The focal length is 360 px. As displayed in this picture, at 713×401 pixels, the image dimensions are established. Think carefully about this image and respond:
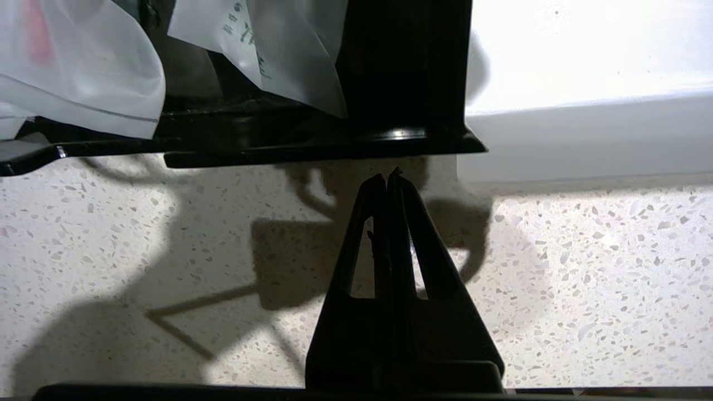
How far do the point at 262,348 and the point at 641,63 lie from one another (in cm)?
31.6

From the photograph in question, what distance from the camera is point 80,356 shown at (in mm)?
222

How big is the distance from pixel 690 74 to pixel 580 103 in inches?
2.95

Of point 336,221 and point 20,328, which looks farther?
point 20,328

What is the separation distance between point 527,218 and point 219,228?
146 millimetres

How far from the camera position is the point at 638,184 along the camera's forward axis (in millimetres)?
163

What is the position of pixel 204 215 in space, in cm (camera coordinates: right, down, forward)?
(-7.3, 0.6, 17.2)

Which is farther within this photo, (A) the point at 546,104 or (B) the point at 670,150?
(A) the point at 546,104

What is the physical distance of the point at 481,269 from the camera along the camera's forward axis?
0.179m

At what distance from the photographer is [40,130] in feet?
0.413

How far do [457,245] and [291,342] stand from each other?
0.110 meters

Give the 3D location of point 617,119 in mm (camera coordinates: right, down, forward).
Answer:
(170, -55, 235)

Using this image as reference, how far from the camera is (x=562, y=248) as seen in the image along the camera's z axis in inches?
6.79

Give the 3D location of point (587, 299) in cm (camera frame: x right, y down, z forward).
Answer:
(11.8, 4.9, 18.4)

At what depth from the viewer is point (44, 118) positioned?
5.10 inches

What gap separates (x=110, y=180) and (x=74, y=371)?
5.84 inches

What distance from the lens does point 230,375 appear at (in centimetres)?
22.3

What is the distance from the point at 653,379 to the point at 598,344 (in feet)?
0.148

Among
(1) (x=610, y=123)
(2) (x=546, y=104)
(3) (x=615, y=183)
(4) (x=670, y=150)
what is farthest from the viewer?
(2) (x=546, y=104)

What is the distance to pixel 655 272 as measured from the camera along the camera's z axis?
0.175 meters

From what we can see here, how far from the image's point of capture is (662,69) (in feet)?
0.830

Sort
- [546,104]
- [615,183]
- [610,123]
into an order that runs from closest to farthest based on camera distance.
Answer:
[615,183], [610,123], [546,104]

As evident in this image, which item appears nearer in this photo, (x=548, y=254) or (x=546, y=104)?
(x=548, y=254)
